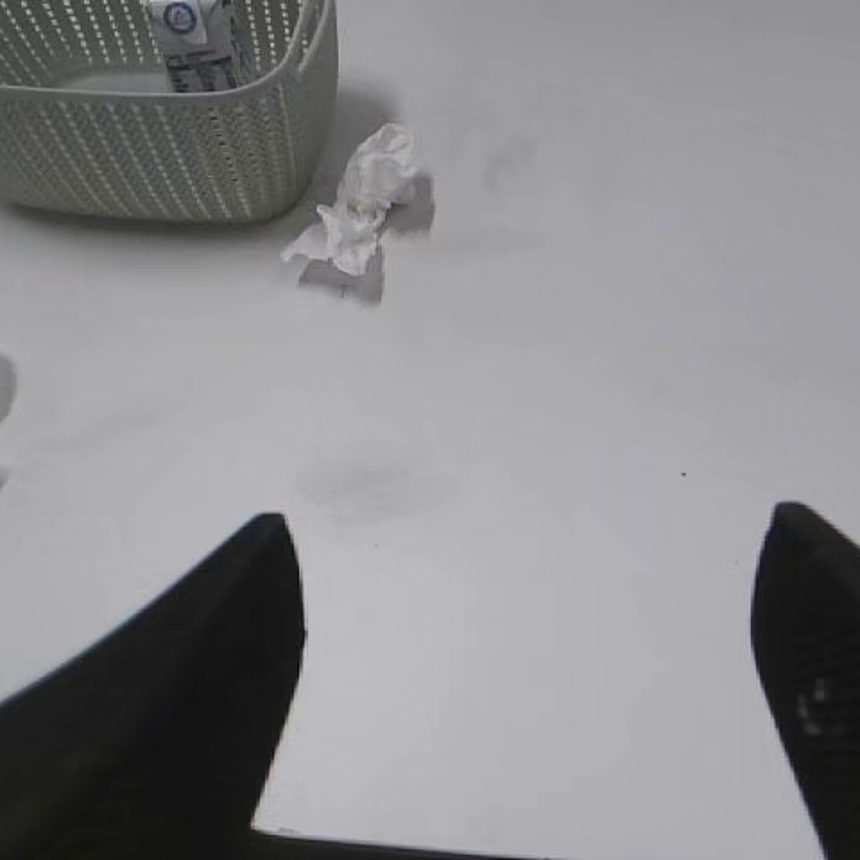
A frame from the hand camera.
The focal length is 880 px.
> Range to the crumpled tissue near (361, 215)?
453 mm
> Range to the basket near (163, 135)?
400 mm
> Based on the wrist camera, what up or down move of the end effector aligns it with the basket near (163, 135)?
16 mm up
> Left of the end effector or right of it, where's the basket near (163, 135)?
Left
